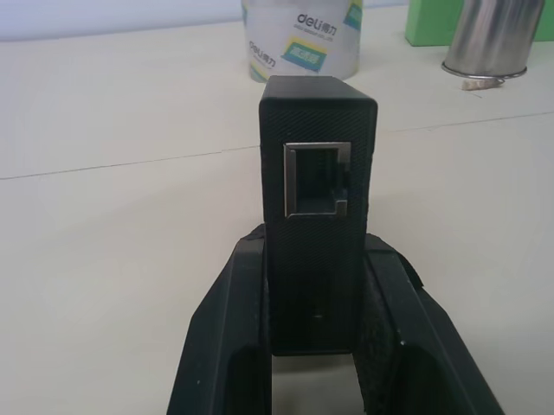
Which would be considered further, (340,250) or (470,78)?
(470,78)

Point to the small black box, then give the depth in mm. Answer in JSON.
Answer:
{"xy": [318, 172], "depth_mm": 69}

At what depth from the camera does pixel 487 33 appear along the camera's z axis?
0.255 meters

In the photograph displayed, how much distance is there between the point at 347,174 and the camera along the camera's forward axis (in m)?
0.069

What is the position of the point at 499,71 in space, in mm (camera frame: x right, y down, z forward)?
(176, -111, 267)

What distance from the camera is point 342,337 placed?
0.258 feet

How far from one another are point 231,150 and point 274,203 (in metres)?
0.142

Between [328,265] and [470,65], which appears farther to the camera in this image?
[470,65]

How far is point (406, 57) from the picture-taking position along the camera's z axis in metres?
0.328

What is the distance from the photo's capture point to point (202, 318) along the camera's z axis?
0.210 ft

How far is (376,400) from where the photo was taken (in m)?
0.065

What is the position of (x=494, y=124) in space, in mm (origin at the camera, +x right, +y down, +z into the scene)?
(139, -54, 215)

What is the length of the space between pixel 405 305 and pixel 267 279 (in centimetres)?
2.9

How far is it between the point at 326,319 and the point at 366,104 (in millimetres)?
48

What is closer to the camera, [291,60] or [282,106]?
[282,106]

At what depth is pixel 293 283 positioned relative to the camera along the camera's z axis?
76mm

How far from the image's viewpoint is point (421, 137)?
0.671ft

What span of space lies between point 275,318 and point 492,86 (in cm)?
27.7
